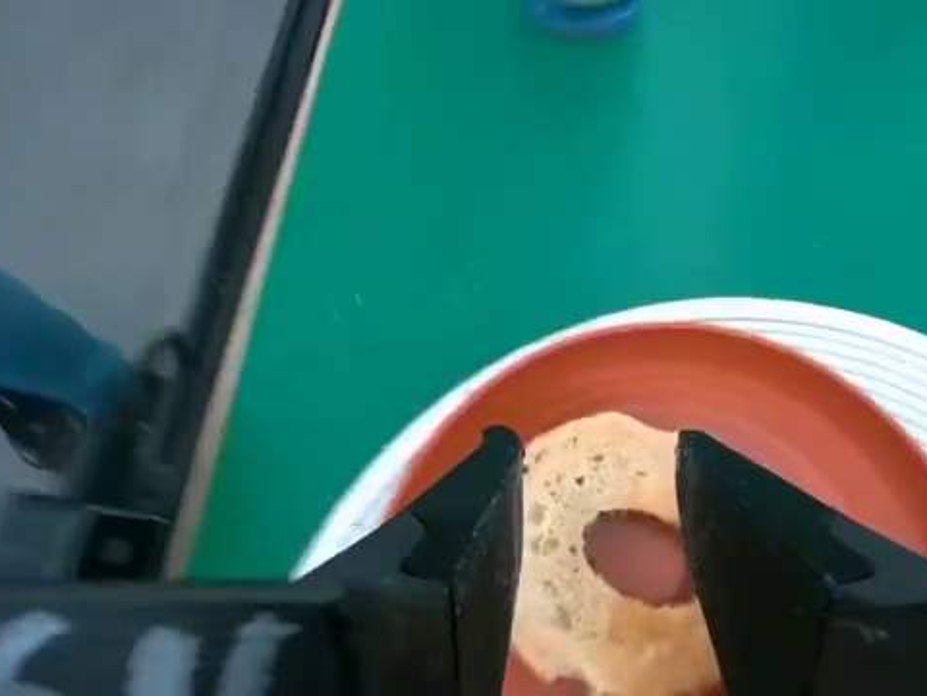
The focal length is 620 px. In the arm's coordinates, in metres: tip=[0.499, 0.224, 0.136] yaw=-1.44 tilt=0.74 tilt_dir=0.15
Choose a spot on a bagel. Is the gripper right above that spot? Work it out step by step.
Bagel: pixel (615, 640)
Spot straight below the gripper: (572, 522)
Gap right in the image ≈ 0.012 m
Gap up in the image ≈ -0.034 m
Image right, in the arm's axes = (cos(yaw), sin(yaw)) = (cos(-1.44), sin(-1.44)) = (0.130, -0.991)
Image up, in the arm's axes = (-sin(yaw), cos(yaw)) = (0.991, 0.130)
Move = gap right × image right + gap up × image up = 0.012 × (0.130, -0.991) + (-0.034) × (0.991, 0.130) = (-0.032, -0.016) m
Target = tip + move = (0.499, 0.224) + (-0.032, -0.016) = (0.467, 0.208) m
Distance to move = √((-0.032)² + (-0.016)²) = 0.036 m
Lined up (within 0.02 m)? 0.036 ≥ 0.02, so no
